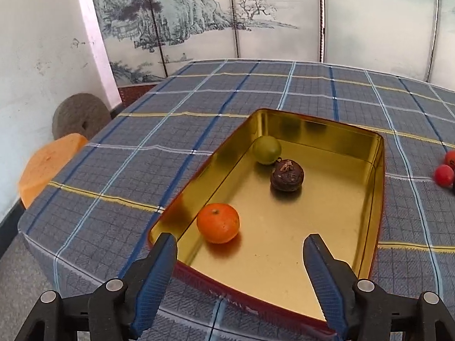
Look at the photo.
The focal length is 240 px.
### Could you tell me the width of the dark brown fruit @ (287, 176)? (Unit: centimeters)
3.7 centimeters.

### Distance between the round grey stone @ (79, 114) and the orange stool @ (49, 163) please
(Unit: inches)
33.0 inches.

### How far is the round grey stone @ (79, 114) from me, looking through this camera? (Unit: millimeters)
1332 millimeters.

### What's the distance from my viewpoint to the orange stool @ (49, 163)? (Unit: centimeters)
68.1 centimeters.

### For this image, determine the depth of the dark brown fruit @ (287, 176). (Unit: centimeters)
26.3 centimeters.

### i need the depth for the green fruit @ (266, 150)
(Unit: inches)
11.5 inches.

